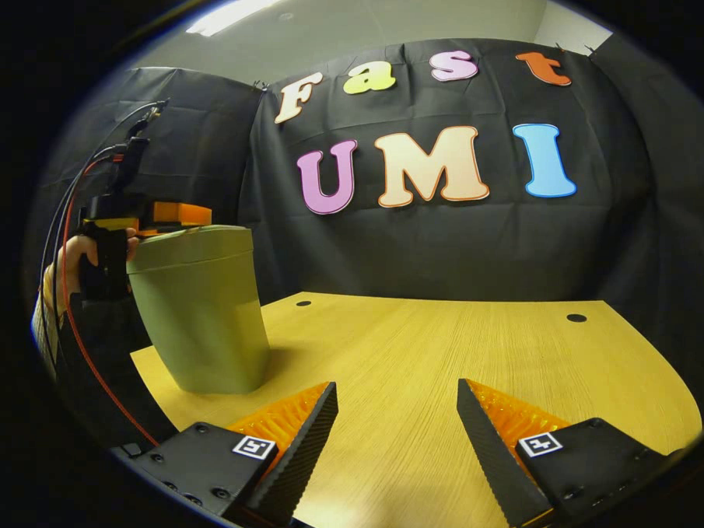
Which is more close to camera, the garbage bin at pixel (199, 314) or point (484, 438)?
point (484, 438)
Give me the depth of point (202, 256).
0.30 m
For this image, determine the depth of point (330, 448).
0.21 m
Which has the larger depth value, point (506, 461) or point (544, 156)?
point (544, 156)
